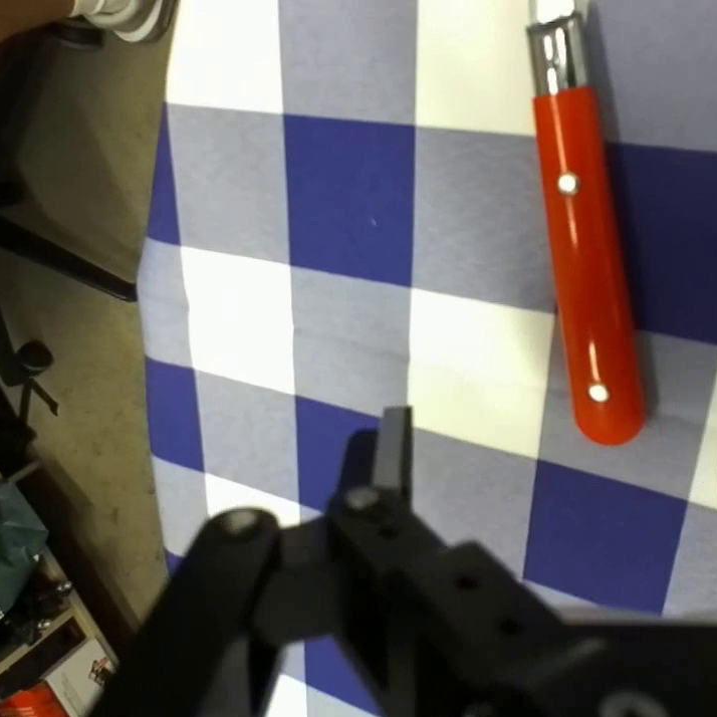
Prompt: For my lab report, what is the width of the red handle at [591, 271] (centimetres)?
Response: 1.5 cm

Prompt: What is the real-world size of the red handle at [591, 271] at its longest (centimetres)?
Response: 8.4 cm

